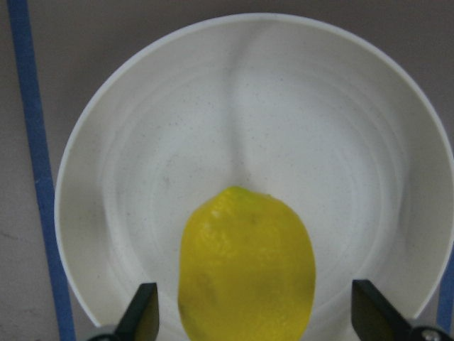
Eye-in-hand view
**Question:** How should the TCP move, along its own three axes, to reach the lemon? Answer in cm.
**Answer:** Approximately 0.4 centimeters left, 1.2 centimeters up and 2.4 centimeters back.

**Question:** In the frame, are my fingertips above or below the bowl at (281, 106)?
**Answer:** In the frame, the fingertips are below the bowl at (281, 106).

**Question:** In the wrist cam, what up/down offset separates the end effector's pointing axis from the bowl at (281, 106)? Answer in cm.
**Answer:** I'd say 9.0 centimeters up.

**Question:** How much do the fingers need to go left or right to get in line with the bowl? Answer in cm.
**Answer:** Around 1.5 centimeters right.

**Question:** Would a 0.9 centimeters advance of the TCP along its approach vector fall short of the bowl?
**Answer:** Yes.

